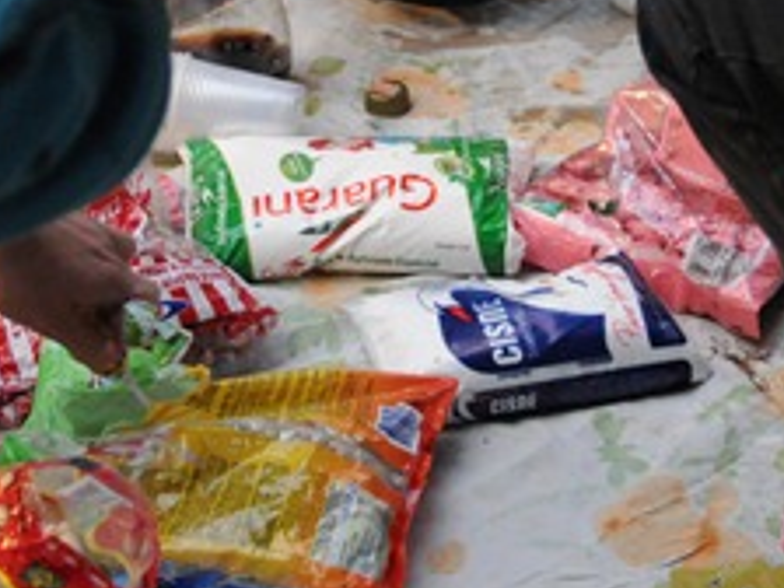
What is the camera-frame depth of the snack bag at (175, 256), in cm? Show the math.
Edges: (122, 184), (251, 344)
True span across the line of sight ≈ 16.9 cm
Span in pixels = √((251 − 122)² + (344 − 184)²) = 206 px
Focal length ≈ 2010 px
Distance from the camera = focal length × true span ÷ span in pixels = 2010 × 16.9 ÷ 206 = 164.9 cm
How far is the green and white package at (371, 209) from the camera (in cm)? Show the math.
Edges: (185, 209), (512, 209)
True span across the line of sight ≈ 28.4 cm
Span in pixels = 512 − 185 = 327 px
Distance from the camera = focal length × true span ÷ span in pixels = 2010 × 28.4 ÷ 327 = 174.6 cm
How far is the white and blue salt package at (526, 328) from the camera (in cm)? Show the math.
Edges: (368, 360), (675, 317)
True span across the line of sight ≈ 24.7 cm
Span in pixels = √((675 − 368)² + (360 − 317)²) = 310 px
Distance from the camera = focal length × true span ÷ span in pixels = 2010 × 24.7 ÷ 310 = 160.2 cm
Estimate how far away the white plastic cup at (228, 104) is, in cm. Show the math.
Edges: (168, 103), (305, 103)
True span across the line of sight ≈ 13.0 cm
Span in pixels = 305 − 168 = 137 px
Distance from the camera = focal length × true span ÷ span in pixels = 2010 × 13.0 ÷ 137 = 190.7 cm
